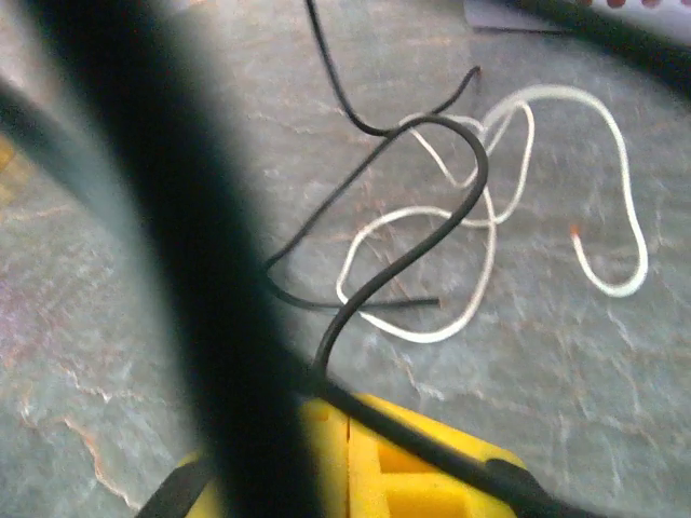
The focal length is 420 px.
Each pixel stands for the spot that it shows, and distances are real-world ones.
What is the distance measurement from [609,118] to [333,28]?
0.759 ft

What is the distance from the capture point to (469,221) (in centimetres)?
16.6

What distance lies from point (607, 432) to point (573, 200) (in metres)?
0.085

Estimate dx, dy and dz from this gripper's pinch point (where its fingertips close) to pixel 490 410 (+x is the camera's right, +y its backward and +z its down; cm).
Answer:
(4.0, -2.7, 0.9)

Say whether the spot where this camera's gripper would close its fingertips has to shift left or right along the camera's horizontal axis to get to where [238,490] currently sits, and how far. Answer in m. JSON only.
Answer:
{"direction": "left", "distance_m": 0.016}

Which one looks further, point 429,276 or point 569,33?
point 569,33

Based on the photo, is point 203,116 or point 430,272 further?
point 203,116

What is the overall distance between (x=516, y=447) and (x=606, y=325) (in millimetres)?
46

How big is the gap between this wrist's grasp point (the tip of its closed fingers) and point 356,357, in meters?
0.050

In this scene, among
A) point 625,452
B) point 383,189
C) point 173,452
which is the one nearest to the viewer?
point 625,452

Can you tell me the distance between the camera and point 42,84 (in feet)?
1.601

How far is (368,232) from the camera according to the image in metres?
0.179

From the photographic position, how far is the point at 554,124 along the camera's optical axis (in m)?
0.187

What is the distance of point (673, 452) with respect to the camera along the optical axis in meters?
0.102

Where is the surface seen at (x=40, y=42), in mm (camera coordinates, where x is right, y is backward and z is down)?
(-356, -481, -245)

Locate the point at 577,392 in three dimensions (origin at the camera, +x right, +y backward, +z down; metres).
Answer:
(0.063, -0.116, 0.038)

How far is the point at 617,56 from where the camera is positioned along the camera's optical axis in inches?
8.03

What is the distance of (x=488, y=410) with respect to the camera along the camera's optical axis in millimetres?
120

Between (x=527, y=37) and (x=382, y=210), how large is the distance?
0.481 feet

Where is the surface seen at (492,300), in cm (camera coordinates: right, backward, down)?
(4.8, -14.2, 1.5)

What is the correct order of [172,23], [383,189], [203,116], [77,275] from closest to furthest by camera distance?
[383,189]
[77,275]
[203,116]
[172,23]

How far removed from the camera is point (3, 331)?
0.212 m

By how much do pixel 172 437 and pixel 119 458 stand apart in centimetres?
2.1

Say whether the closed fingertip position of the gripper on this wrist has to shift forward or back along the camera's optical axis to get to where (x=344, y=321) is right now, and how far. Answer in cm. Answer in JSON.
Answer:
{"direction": "forward", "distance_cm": 5.6}

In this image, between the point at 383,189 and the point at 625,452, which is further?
the point at 383,189

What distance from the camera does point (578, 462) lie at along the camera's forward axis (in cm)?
10.6

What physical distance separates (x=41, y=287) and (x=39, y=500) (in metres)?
0.121
